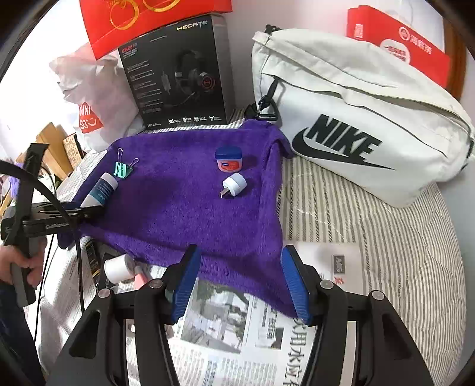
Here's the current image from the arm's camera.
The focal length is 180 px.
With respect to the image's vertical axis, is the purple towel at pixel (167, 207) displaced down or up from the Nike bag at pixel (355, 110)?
down

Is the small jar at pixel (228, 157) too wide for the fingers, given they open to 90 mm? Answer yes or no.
No

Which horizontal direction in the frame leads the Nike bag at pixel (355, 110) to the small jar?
left

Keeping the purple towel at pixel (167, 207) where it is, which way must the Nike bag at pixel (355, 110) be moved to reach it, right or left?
left

